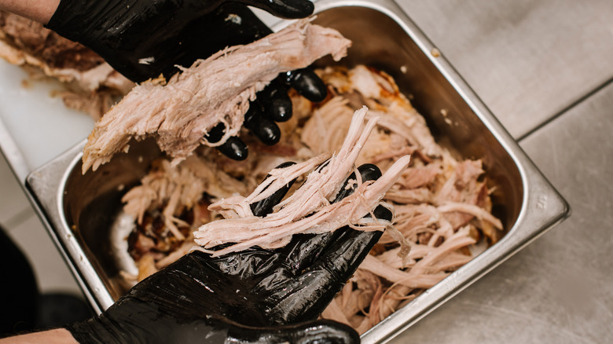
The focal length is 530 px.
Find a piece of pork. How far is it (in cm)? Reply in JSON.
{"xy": [207, 93], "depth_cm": 34.6}
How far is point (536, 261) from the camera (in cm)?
38.8
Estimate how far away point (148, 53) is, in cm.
36.4
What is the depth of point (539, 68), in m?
0.425
